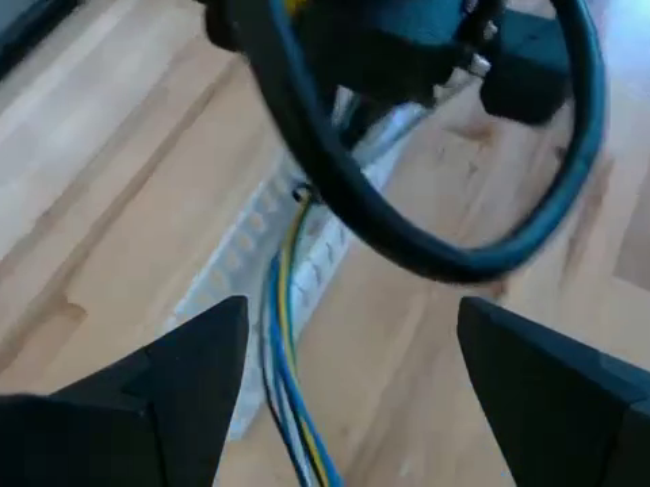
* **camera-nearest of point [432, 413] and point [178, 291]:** Point [432, 413]
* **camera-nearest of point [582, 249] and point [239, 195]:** Point [582, 249]
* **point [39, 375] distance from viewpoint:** 10.2 in
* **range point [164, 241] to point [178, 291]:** 1.5 in
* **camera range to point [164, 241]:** 11.4 in
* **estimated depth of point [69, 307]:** 10.9 in
